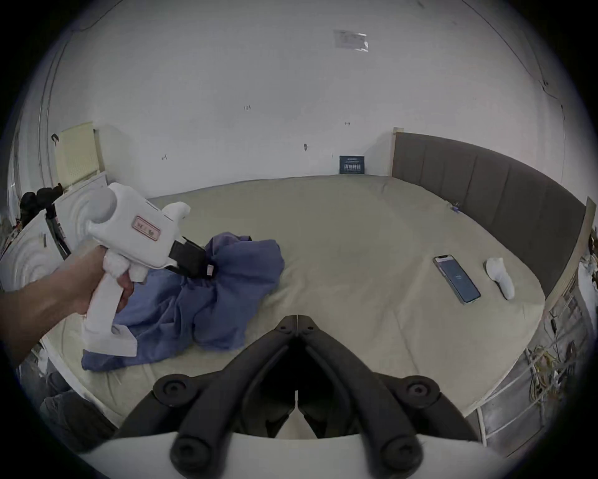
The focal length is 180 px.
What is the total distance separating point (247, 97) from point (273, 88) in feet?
0.536

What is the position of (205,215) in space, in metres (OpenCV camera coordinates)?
(-0.356, -0.094, 0.607)

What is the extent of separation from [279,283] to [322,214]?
1.043ft

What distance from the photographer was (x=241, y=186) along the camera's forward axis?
92.3 centimetres

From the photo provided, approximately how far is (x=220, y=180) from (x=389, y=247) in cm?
106.7

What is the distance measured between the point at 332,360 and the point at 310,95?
3.915 feet

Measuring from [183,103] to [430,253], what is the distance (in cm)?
144.2

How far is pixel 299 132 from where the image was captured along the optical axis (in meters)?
0.952

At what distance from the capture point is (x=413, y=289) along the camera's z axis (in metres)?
0.291

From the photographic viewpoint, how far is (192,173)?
99.9 cm

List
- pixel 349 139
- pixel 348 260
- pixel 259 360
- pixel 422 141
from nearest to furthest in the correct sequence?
1. pixel 259 360
2. pixel 348 260
3. pixel 422 141
4. pixel 349 139

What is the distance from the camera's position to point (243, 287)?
0.271 metres

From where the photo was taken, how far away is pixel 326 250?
405 millimetres

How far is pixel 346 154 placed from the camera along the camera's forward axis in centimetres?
104.7

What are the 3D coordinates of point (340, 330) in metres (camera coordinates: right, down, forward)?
(0.063, 0.138, 0.243)

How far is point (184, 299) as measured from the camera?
0.215 meters

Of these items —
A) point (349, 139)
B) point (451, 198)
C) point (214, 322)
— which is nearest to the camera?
point (214, 322)

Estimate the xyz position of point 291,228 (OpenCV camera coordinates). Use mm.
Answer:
(-21, -31, 492)

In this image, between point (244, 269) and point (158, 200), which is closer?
point (244, 269)

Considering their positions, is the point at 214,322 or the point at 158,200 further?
the point at 158,200

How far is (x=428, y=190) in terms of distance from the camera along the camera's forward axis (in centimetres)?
69.2

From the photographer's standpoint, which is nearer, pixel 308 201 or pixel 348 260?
pixel 348 260

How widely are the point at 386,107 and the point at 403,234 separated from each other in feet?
3.299
